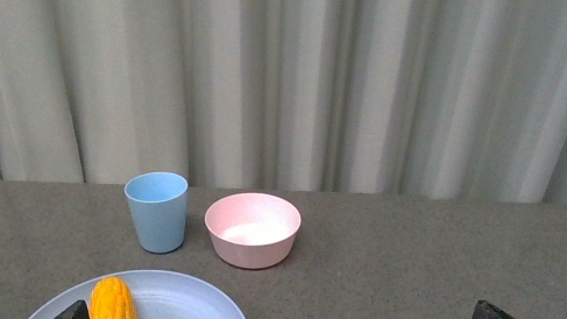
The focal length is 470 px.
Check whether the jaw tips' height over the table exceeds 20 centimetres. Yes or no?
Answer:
yes
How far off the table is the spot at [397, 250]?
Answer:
0.0 centimetres
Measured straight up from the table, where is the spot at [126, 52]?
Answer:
21.4 centimetres
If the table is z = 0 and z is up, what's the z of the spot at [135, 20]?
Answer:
25.7 centimetres
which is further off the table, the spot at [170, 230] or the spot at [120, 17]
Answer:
the spot at [120, 17]
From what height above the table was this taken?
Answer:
34.9 centimetres
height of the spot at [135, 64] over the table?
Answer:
19.9 centimetres
